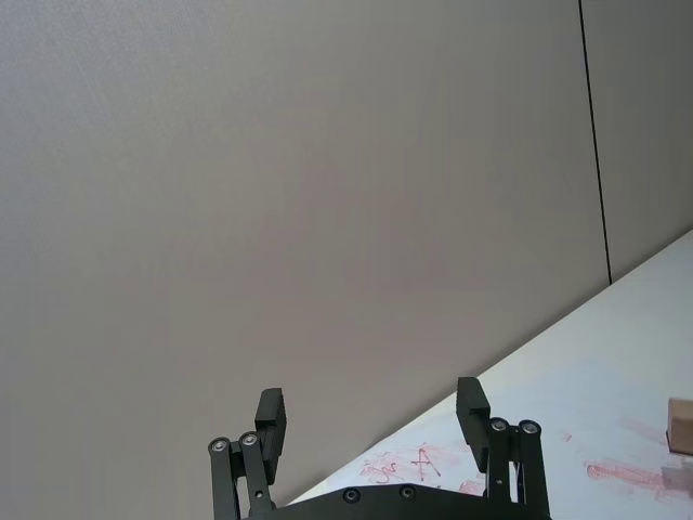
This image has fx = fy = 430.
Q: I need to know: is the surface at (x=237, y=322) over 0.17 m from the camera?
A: Yes
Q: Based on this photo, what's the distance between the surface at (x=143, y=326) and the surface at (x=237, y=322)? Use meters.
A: Roughly 0.071 m
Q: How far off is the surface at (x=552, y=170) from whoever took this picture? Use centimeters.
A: Roughly 49.5 cm
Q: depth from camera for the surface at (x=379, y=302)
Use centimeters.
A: Roughly 41.4 cm
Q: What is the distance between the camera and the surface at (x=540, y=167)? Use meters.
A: Roughly 0.485 m
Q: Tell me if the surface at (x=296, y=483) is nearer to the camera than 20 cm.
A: No
